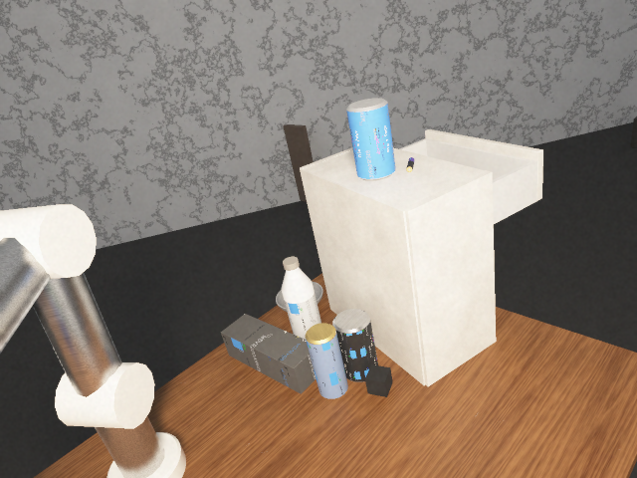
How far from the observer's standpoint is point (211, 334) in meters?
2.43

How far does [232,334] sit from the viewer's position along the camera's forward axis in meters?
0.95

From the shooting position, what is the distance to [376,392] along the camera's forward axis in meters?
0.82

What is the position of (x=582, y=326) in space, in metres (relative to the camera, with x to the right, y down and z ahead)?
(1.106, 0.365, 1.977)

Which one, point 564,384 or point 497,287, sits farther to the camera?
point 497,287

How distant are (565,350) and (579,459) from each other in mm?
221

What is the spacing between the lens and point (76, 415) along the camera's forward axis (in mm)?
646

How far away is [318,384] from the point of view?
82.6 centimetres

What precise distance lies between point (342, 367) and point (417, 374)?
13.2 centimetres

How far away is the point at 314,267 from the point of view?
9.245 feet

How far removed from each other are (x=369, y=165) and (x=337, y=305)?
363 millimetres

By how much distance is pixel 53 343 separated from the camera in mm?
608

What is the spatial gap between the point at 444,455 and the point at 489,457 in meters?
0.06

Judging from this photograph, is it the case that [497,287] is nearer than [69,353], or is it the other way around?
[69,353]

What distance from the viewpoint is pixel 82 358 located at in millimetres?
615

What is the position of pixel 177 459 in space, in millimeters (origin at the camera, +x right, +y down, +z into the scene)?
(-221, 346, 741)

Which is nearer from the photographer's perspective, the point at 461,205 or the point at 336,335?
the point at 461,205
